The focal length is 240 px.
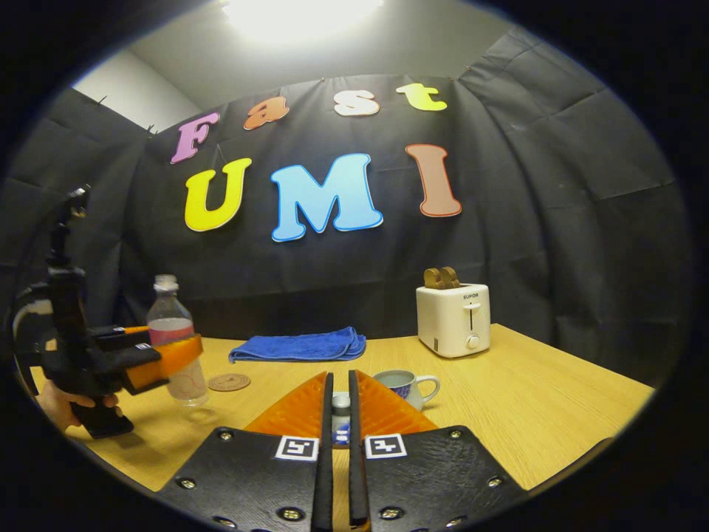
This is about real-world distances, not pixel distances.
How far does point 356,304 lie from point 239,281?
386 millimetres

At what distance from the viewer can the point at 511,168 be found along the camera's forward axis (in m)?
0.65

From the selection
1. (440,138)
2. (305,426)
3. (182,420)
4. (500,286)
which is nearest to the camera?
(305,426)

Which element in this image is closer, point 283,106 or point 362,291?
point 362,291

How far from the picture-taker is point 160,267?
697mm

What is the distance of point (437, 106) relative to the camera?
77.0 cm

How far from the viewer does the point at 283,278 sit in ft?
2.31

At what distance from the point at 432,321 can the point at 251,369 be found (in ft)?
1.44

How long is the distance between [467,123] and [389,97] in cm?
35.6

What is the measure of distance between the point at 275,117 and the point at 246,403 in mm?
1127

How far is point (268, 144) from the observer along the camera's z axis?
0.77 m

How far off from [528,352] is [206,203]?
43.05 inches

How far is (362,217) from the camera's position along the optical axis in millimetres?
705

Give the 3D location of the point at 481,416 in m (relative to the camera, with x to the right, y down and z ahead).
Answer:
(0.171, 0.218, 0.215)

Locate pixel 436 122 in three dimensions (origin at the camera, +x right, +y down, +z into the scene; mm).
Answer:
(346, -661, 757)

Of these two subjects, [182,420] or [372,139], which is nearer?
[182,420]

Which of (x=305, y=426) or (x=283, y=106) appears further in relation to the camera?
(x=283, y=106)

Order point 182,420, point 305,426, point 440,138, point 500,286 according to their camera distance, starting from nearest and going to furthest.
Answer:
point 305,426
point 182,420
point 500,286
point 440,138

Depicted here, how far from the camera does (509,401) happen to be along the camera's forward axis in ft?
0.75

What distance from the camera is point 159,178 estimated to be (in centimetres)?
73.6

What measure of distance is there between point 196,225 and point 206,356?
52.2cm

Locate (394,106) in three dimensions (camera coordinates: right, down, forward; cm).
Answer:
(18.0, -75.7, 77.5)

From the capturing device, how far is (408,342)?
0.62m
